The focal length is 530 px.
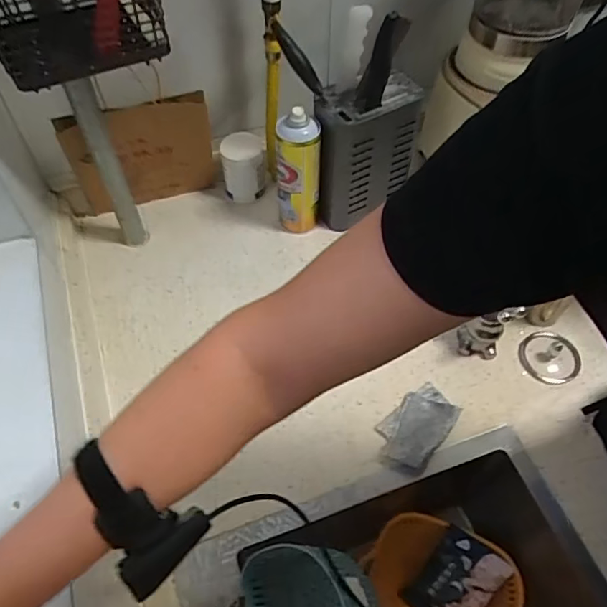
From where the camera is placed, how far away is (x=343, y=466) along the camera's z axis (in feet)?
2.149

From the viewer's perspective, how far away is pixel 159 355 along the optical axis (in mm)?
741

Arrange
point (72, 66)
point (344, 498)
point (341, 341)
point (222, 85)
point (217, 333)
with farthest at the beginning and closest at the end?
point (222, 85), point (344, 498), point (72, 66), point (217, 333), point (341, 341)

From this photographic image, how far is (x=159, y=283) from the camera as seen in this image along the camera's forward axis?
806mm

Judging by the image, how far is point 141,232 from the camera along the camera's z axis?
83.8 cm

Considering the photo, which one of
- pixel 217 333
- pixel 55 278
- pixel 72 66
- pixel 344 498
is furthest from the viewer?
pixel 55 278

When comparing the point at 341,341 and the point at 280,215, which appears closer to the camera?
the point at 341,341

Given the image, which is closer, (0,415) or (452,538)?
(0,415)

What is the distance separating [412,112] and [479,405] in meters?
0.408

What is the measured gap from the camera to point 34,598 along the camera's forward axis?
1.117ft

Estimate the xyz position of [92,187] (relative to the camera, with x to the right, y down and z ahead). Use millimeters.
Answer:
(-320, -175, 799)

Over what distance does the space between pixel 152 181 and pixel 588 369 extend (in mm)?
699

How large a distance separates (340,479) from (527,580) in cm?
29.5

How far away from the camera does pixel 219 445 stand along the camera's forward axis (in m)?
0.369

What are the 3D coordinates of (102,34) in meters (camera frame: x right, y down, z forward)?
(-0.193, -0.259, 0.507)

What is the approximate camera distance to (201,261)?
83.6 centimetres

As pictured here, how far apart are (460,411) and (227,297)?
14.53 inches

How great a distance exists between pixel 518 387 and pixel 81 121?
65.7 centimetres

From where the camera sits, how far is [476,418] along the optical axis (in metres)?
0.683

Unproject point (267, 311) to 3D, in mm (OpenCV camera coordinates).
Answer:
(-24, 6, 357)

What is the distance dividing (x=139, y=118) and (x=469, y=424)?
599 millimetres

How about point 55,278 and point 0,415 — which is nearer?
point 0,415

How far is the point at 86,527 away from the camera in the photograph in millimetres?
351
